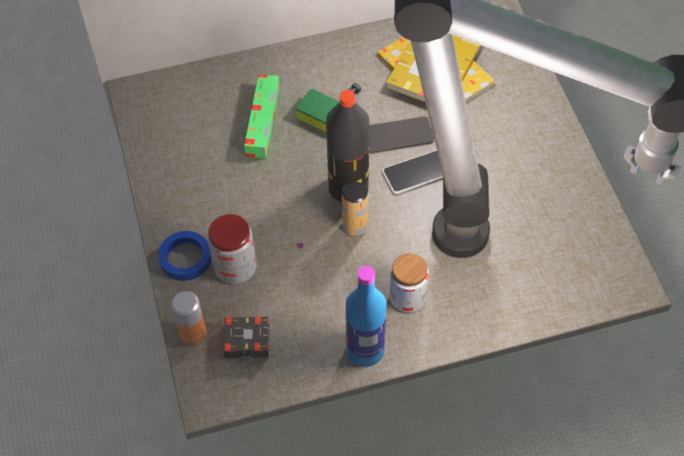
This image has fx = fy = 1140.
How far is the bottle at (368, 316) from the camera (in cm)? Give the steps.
Physical size ≈ 7.4 cm
Edges: (345, 316), (385, 316)
Apparent size = 385 − 345 = 40 px
Depth = focal length × physical size / apparent size = 1140 × 7.4 / 40 = 210.9 cm
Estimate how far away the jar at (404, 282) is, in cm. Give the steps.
Physical size ≈ 7.3 cm
Edges: (390, 281), (427, 284)
Apparent size = √((427 − 390)² + (284 − 281)²) = 37 px
Depth = focal length × physical size / apparent size = 1140 × 7.3 / 37 = 224.9 cm
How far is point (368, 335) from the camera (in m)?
2.134
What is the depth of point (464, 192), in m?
2.213
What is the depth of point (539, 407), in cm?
297.9
